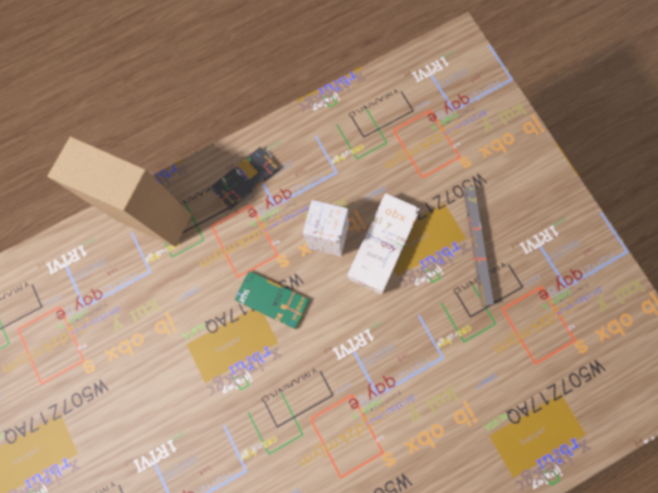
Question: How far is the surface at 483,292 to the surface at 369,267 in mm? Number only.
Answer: 141

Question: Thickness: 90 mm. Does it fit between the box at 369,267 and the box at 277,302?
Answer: No

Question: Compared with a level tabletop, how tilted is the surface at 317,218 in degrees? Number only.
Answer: 0

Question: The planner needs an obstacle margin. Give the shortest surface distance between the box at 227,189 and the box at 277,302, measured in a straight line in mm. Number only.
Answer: 84

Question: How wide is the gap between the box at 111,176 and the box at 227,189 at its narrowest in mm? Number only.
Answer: 41

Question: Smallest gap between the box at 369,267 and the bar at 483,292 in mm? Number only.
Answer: 63

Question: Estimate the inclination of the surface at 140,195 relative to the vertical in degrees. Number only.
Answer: 0

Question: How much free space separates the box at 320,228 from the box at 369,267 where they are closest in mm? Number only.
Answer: 20

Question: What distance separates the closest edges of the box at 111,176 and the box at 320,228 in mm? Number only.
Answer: 157

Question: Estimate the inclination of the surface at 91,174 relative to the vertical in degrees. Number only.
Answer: 90

